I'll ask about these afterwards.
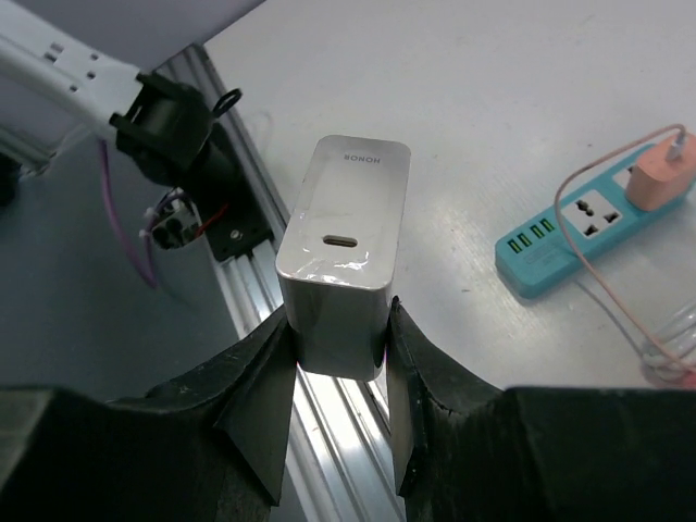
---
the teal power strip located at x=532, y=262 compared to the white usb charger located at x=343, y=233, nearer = The white usb charger
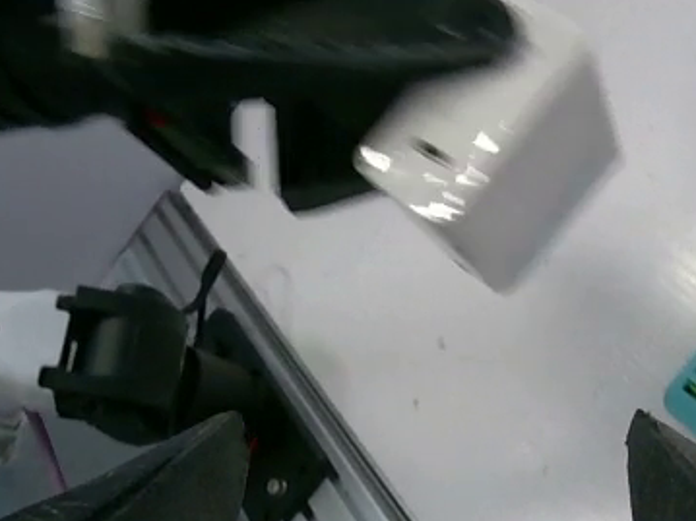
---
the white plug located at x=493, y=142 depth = 16.5 cm
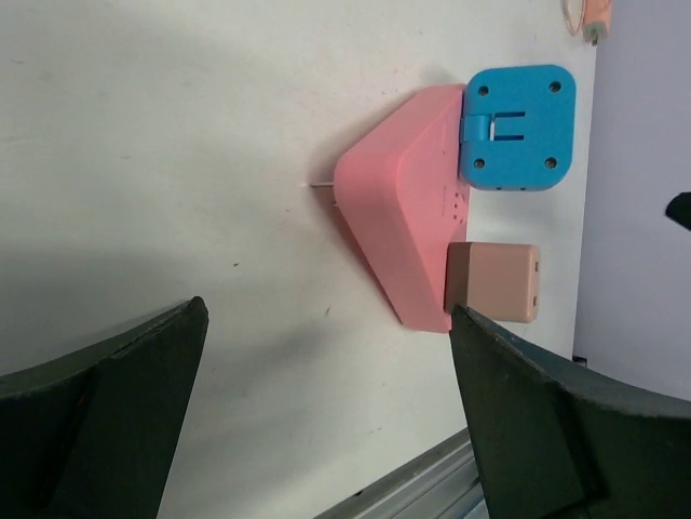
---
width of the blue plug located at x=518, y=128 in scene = 5.7 cm
